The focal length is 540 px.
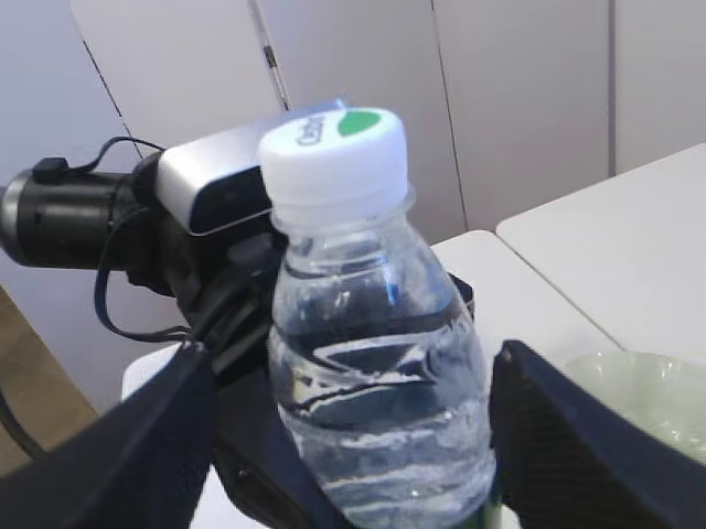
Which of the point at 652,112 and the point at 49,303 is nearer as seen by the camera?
the point at 49,303

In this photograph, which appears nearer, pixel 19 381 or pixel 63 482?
pixel 63 482

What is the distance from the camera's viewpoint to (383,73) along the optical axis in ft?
4.045

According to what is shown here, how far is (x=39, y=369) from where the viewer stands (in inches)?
83.30

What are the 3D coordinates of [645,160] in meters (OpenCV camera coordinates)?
(0.751, -0.216, 1.410)

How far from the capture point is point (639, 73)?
1.315 meters

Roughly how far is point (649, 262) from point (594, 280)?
0.080 meters

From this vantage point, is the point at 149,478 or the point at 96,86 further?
the point at 96,86

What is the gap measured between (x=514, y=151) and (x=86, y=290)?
1080mm

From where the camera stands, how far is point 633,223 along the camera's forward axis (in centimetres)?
83.8

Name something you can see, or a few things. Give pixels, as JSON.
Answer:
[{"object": "white-capped bottle", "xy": [375, 364]}]

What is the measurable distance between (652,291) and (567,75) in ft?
2.713

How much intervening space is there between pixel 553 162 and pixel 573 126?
0.105 meters

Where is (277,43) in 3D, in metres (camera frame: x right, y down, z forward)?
(-0.160, -0.412, 1.117)

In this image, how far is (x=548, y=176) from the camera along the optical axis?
1.500 m

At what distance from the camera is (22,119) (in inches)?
39.19

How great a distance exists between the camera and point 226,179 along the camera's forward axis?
204 mm

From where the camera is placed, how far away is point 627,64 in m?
1.338
